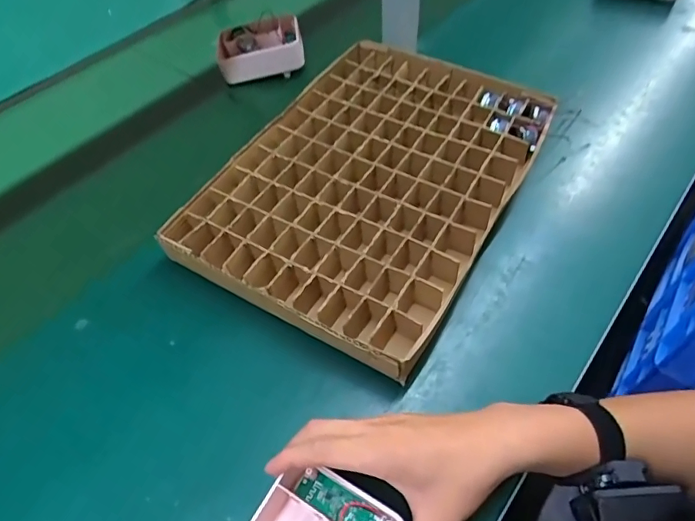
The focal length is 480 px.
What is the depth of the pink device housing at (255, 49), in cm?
73.1
